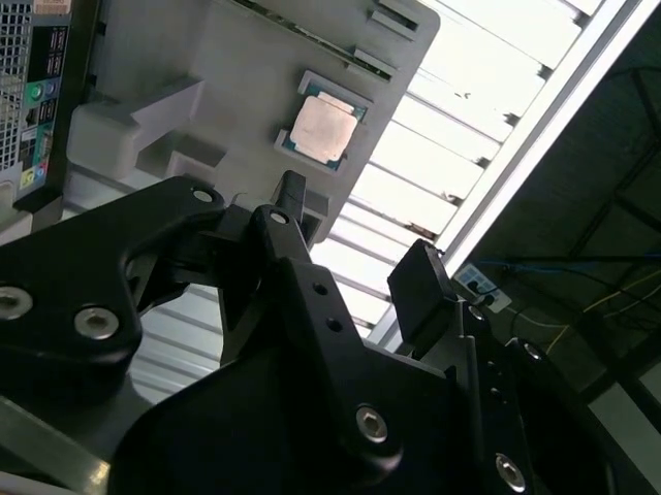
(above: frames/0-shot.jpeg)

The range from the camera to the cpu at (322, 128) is 311 millimeters.
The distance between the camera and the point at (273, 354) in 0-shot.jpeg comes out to 76 millimeters.
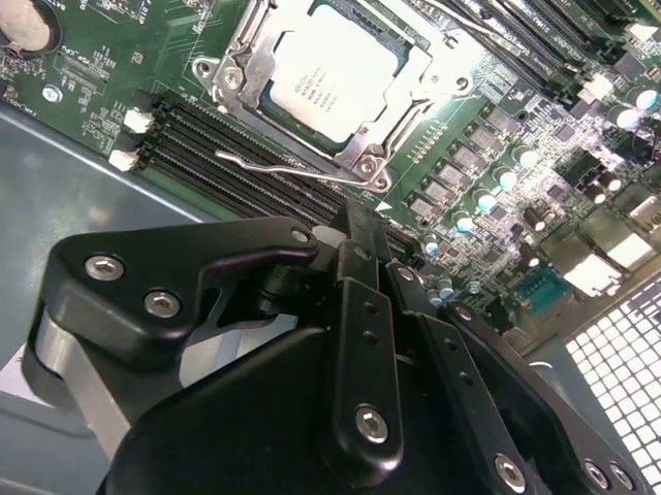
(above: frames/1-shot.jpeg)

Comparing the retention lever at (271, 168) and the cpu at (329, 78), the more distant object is the retention lever.
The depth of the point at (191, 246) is 87 millimeters.
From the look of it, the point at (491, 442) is 69 millimeters from the camera.
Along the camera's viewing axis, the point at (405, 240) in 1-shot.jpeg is 215 millimeters out.
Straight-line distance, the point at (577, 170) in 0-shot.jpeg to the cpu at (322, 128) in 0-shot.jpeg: 1131 millimeters.
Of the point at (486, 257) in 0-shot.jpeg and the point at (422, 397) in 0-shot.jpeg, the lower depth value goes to the point at (422, 397) in 0-shot.jpeg.
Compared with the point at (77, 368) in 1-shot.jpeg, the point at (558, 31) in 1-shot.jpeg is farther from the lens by 92 millimeters.
